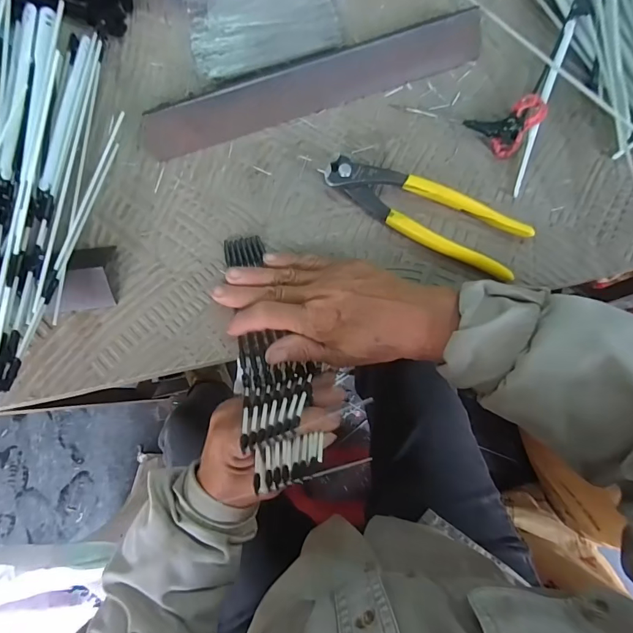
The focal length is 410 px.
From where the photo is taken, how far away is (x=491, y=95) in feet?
1.219

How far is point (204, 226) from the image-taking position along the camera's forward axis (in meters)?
0.334

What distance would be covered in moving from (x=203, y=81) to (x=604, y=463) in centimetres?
41.7

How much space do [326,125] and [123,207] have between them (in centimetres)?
18.4

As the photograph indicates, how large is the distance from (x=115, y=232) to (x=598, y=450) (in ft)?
1.240

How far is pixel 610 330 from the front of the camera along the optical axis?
0.257m

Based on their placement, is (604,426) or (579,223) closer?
(604,426)

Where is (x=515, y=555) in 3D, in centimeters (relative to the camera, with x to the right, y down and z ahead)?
(21.9, 27.0, 47.1)

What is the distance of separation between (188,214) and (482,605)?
1.074 ft

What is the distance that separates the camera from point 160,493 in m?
0.299

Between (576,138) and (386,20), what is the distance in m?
0.191

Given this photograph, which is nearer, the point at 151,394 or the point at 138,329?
the point at 138,329

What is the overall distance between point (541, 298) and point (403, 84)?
216 millimetres

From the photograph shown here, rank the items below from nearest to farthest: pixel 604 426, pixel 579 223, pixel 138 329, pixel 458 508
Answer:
pixel 604 426, pixel 138 329, pixel 579 223, pixel 458 508

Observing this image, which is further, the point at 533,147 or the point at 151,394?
the point at 151,394

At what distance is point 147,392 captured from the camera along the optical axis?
3.130ft

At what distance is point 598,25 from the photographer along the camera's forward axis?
14.19 inches

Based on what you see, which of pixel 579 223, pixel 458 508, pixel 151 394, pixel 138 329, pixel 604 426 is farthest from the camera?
pixel 151 394

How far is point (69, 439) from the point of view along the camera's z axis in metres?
1.051

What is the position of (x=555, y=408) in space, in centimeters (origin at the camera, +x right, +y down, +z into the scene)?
(14.2, 5.6, 25.9)

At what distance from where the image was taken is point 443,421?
504 millimetres

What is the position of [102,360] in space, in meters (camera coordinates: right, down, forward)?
(-0.169, 0.035, 0.307)

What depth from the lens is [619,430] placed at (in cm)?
25.5
